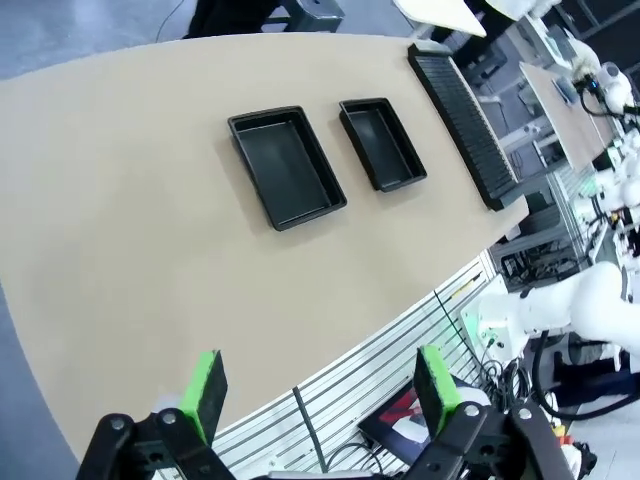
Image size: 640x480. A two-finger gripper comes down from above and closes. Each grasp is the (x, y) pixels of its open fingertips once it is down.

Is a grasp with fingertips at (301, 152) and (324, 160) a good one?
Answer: Yes

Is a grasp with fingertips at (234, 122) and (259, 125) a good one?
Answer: No

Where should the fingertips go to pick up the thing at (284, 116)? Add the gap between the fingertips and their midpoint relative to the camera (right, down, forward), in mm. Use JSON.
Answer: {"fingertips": [[239, 184], [260, 177]], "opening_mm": 38, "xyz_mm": [-104, -95, 525]}

